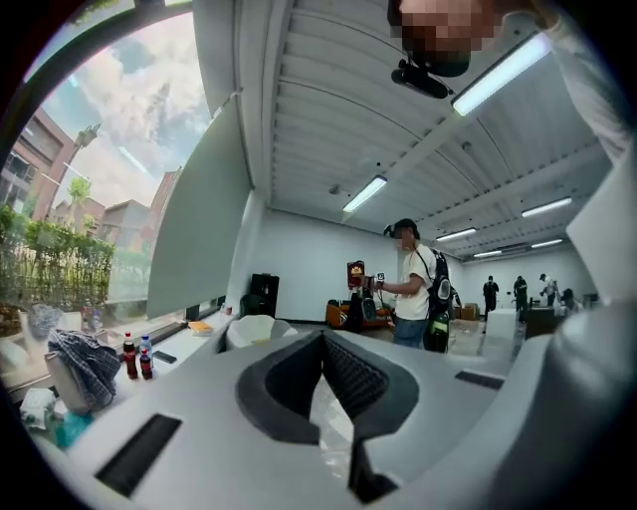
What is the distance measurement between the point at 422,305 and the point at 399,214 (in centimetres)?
311.5

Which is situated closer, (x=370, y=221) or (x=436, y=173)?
(x=436, y=173)

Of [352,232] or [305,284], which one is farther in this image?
[352,232]

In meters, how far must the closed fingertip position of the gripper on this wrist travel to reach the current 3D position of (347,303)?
3.713

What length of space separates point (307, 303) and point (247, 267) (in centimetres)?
161.1

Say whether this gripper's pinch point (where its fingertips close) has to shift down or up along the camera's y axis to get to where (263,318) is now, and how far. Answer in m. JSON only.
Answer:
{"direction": "down", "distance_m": 0.801}

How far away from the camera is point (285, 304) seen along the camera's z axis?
3.247m

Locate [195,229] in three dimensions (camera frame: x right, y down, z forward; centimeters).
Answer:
(-100.7, -22.8, 103.0)

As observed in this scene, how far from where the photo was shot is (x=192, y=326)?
1074 millimetres

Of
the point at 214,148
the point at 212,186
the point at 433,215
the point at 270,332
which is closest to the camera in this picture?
the point at 214,148

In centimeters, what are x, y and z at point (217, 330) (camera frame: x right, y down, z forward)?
(-101.7, 74.0, 127.1)

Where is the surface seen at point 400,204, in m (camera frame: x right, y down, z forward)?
(1.809, -1.152, 2.958)

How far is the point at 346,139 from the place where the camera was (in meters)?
1.677

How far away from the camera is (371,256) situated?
4099 mm

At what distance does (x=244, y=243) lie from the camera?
2.330 meters

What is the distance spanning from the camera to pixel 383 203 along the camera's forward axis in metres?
3.055

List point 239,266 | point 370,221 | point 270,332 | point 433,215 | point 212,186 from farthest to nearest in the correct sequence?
point 370,221, point 433,215, point 239,266, point 270,332, point 212,186

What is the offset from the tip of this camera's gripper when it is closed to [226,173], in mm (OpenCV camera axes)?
(-980, -941, 1226)

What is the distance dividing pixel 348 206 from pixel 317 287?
194.6 centimetres

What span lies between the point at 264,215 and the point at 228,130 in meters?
2.415

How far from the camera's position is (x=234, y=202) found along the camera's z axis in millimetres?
1802

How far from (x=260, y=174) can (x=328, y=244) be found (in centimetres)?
224.9

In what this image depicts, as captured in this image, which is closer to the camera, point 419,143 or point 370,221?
point 419,143

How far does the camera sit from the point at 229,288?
7.008 ft

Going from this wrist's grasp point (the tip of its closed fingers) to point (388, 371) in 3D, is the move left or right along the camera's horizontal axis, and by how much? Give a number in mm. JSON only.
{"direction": "right", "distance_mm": 24}

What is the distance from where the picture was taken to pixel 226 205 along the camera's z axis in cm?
156.8

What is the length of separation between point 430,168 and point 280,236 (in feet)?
10.573
